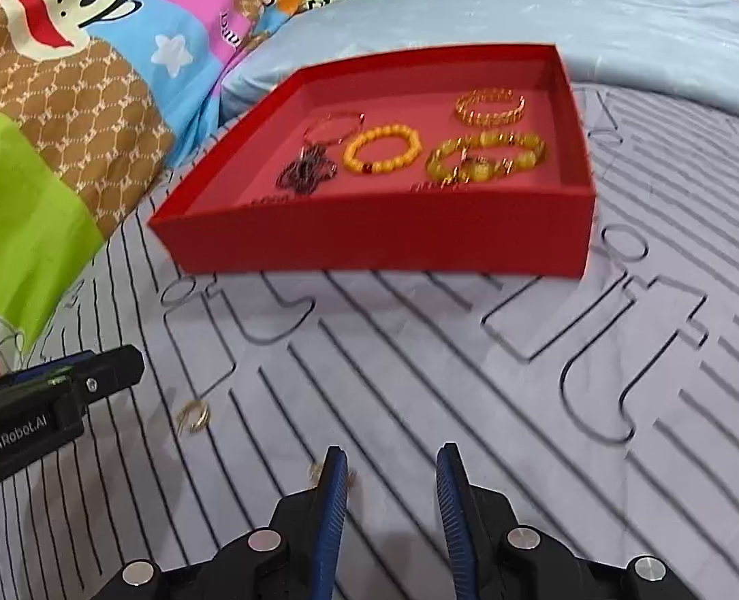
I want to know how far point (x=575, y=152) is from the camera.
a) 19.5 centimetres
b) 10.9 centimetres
a
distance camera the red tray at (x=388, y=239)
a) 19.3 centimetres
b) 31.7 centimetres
a
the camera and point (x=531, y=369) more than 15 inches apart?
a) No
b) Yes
a
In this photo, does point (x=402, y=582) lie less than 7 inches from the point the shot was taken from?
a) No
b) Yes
b
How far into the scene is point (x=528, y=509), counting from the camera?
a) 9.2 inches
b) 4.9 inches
b
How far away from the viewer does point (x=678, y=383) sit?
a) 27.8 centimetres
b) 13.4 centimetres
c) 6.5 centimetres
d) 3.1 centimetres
b
